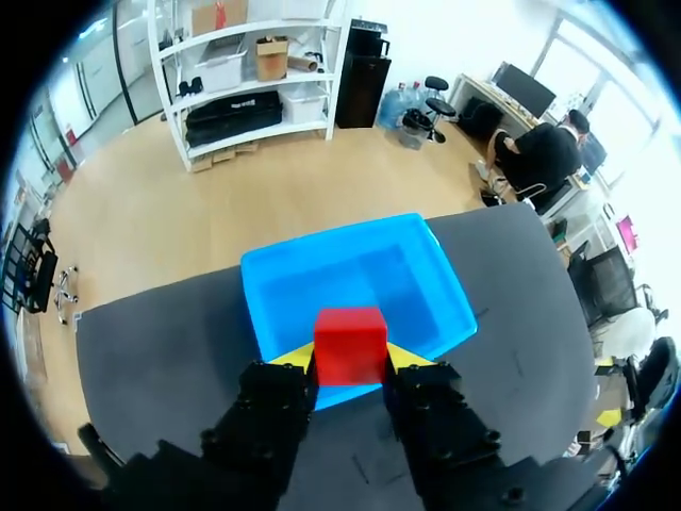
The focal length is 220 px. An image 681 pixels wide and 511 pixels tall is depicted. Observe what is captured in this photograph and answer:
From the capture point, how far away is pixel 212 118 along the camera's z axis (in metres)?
1.07

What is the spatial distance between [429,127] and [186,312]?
1908mm

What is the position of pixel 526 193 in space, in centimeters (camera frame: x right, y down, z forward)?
(128.6, -49.2, 121.4)

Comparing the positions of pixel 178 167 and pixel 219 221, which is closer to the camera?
pixel 219 221

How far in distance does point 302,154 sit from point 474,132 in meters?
2.01

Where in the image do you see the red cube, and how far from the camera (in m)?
(350, 343), 0.100 m

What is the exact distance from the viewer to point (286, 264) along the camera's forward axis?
0.25 m

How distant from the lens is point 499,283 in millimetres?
343

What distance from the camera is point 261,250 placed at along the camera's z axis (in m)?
0.22

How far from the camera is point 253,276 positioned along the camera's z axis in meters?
0.22

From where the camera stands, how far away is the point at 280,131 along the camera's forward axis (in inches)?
53.45

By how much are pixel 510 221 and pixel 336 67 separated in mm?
1353

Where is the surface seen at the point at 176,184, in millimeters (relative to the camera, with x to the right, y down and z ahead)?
(-1254, -544, 1180)

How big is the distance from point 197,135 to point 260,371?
1660 millimetres

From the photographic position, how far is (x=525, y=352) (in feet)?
0.95

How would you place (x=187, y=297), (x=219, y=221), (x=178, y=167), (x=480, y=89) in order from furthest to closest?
(x=480, y=89)
(x=178, y=167)
(x=219, y=221)
(x=187, y=297)

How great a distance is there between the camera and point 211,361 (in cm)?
21.9

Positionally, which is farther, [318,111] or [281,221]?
[318,111]
